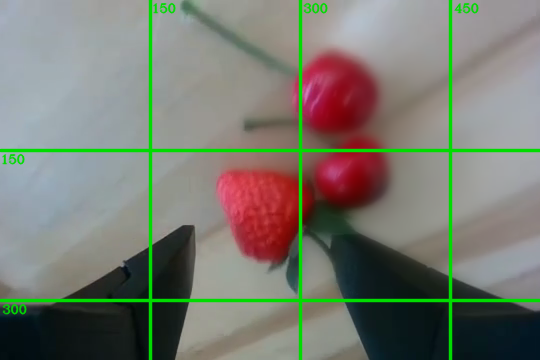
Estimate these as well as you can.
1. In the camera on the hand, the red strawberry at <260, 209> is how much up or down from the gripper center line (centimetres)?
The up/down move of the end effector in its own frame that lines it up with the red strawberry at <260, 209> is 1.3cm up.
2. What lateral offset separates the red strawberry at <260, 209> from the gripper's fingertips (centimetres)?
The left/right gap between the gripper fingers and the red strawberry at <260, 209> measures 0.2cm to the left.
